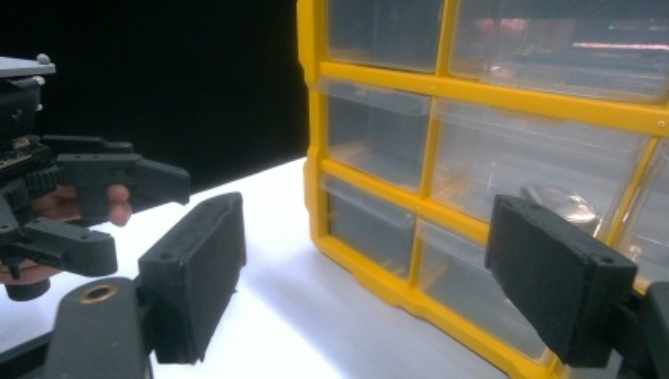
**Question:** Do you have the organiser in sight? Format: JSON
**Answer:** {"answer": true}

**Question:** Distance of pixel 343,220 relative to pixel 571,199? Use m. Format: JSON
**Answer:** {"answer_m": 0.215}

